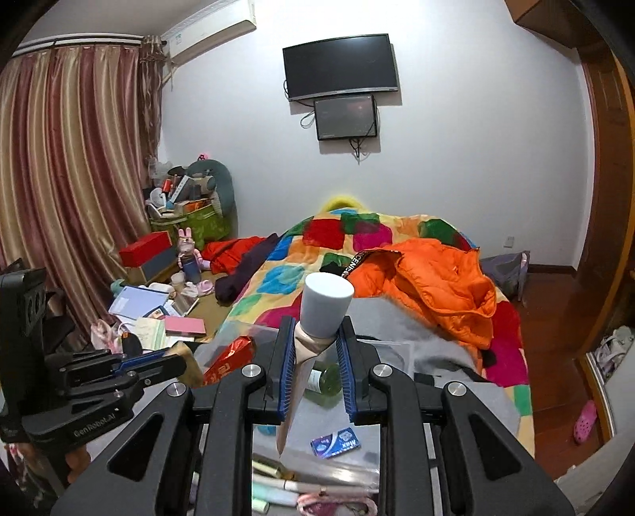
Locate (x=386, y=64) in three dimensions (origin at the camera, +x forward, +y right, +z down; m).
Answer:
(1.122, 0.465, -1.258)

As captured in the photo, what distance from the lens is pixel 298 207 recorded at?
72.82 inches

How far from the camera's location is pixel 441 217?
1573mm

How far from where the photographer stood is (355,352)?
89 mm

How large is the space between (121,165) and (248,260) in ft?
4.816

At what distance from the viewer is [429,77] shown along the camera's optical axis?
1.120 meters

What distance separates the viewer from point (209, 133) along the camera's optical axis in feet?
5.592

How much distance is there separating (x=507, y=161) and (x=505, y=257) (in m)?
0.679

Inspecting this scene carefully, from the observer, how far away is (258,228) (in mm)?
2026

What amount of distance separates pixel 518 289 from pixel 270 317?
1.578 meters

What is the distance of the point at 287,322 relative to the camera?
0.108 meters

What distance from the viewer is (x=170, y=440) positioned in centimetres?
4.3

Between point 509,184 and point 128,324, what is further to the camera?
point 509,184

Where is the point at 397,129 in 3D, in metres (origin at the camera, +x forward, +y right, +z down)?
(1.374, 0.553, -0.881)

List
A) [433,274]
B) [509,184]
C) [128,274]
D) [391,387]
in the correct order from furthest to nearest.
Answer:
[509,184] > [128,274] > [433,274] > [391,387]

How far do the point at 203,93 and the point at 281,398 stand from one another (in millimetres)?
2260

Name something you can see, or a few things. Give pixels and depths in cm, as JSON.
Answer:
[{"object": "tube", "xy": [317, 317], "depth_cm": 10.0}]
